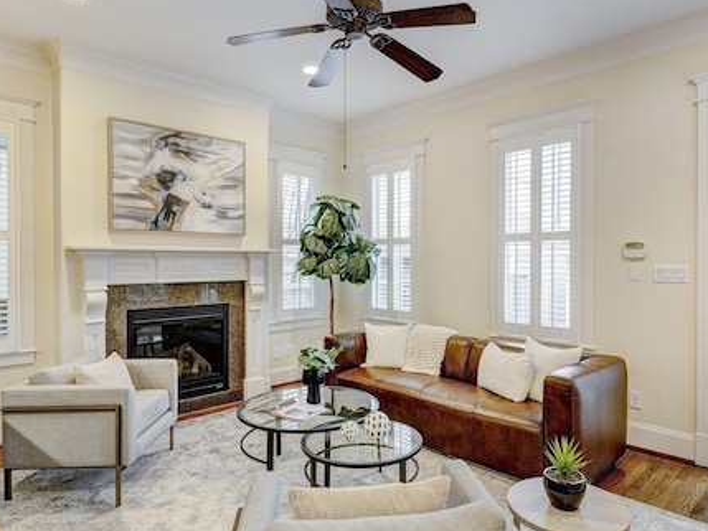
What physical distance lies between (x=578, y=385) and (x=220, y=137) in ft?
12.0

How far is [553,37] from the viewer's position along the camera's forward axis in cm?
353

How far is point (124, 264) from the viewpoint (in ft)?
13.6

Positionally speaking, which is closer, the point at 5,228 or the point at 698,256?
the point at 698,256

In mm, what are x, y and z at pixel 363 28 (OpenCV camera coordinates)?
(54, -1164, 2432)

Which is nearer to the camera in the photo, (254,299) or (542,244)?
(542,244)

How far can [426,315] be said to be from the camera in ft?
16.4

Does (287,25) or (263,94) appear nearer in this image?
(287,25)

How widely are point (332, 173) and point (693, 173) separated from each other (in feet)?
12.2

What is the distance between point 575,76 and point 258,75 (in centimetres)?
264

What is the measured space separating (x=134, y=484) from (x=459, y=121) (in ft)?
12.9

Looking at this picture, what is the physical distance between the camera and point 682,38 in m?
3.25

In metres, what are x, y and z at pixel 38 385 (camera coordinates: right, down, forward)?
(-1.85, 0.70, 3.01)

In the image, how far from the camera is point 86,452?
287cm

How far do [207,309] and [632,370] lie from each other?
3.63 meters

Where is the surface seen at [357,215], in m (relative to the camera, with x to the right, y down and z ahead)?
(0.05, -0.59, 5.77)

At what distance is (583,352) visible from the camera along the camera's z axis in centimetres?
356

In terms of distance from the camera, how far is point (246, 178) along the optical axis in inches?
190

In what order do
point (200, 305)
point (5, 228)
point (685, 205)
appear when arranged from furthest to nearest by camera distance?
1. point (200, 305)
2. point (5, 228)
3. point (685, 205)

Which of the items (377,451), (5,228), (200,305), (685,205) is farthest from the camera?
(200,305)

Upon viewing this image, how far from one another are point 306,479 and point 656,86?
3.59m

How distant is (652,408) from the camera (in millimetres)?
3429

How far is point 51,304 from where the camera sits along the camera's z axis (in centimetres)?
399
